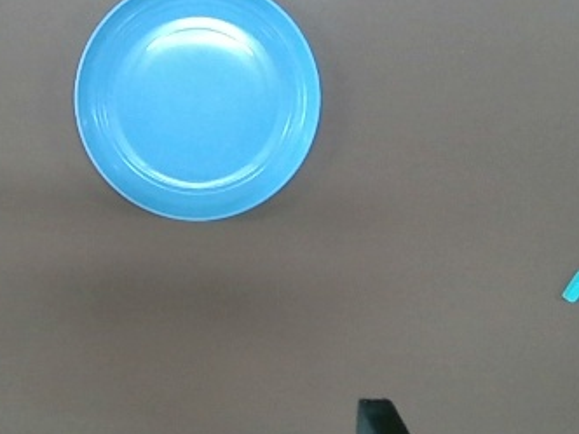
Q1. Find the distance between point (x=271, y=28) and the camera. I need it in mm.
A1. Roughly 540 mm

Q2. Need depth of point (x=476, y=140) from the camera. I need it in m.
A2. Roughly 0.601 m

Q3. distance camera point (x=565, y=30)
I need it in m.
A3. Roughly 0.589 m

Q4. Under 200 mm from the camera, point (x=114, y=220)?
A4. No

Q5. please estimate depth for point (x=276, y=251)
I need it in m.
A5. Roughly 0.599 m

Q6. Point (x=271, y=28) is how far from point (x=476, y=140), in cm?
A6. Roughly 20.3 cm

